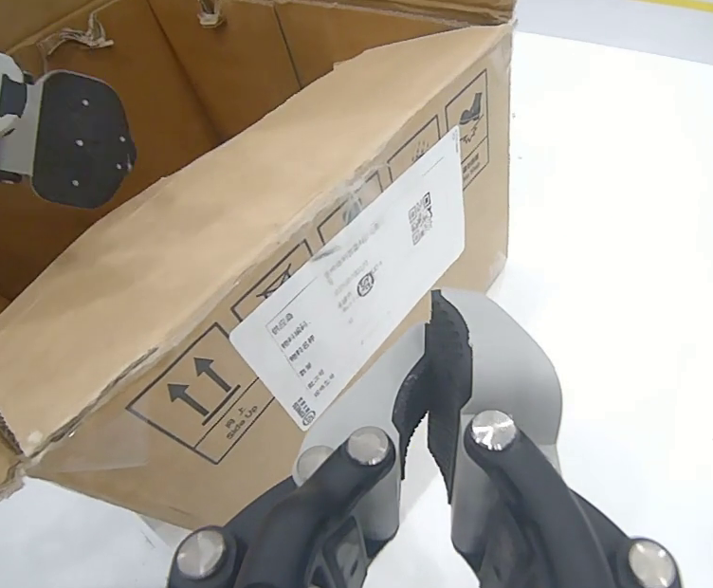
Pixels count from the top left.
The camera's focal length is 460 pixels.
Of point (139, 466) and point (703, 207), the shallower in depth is point (139, 466).
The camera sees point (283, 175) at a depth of 17.4 cm.
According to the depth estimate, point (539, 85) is 44.9 cm from the camera.
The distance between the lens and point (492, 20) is 20.2 cm.
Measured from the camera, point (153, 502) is 15.8 cm away.
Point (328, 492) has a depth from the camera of 7.6 cm.
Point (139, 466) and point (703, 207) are 38.3 cm apart.
